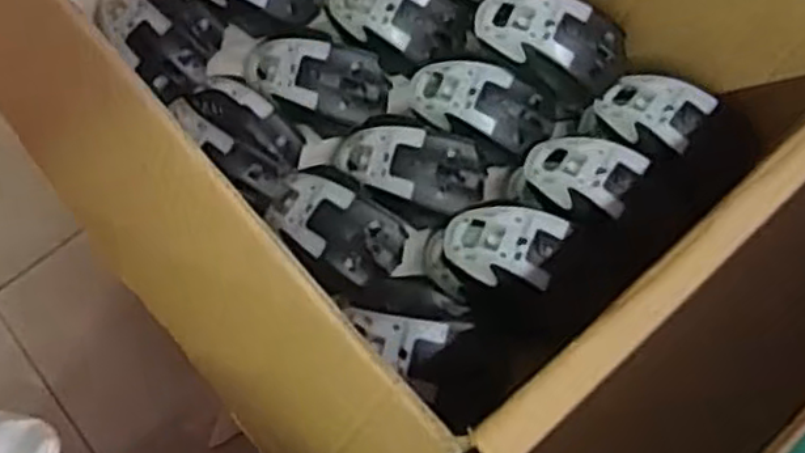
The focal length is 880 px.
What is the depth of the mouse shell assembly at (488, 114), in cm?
70.0
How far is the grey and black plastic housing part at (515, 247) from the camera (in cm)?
61.9
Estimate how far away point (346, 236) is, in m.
0.627
